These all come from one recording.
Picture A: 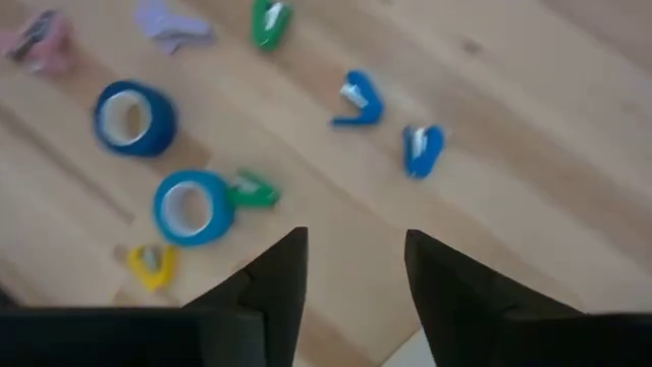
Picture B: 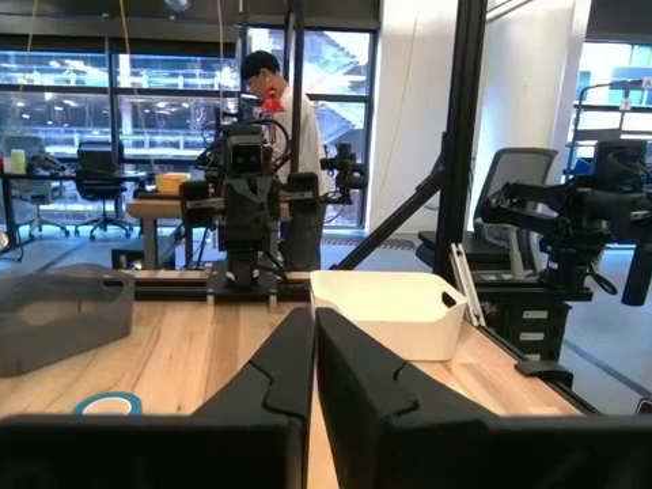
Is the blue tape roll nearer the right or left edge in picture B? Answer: Left.
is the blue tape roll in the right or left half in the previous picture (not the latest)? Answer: Left.
